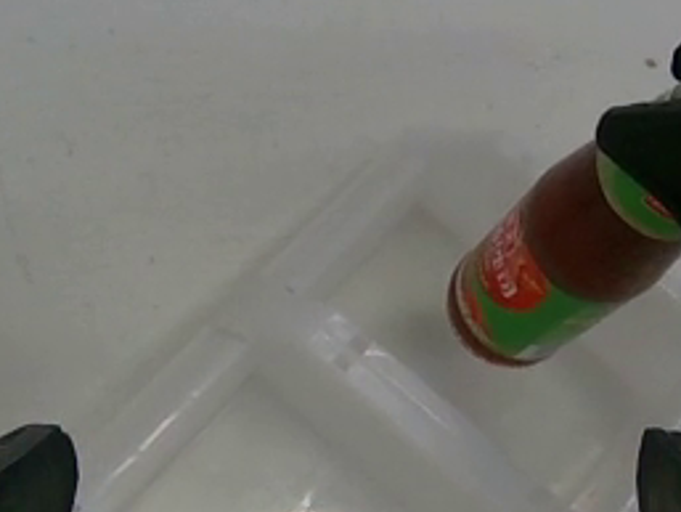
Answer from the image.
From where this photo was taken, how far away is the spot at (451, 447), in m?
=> 0.384 meters
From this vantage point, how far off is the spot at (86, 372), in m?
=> 0.448 meters
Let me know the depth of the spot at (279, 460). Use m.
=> 0.449 meters
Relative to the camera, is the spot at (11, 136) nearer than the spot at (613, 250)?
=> No
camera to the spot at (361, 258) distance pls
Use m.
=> 0.484 meters
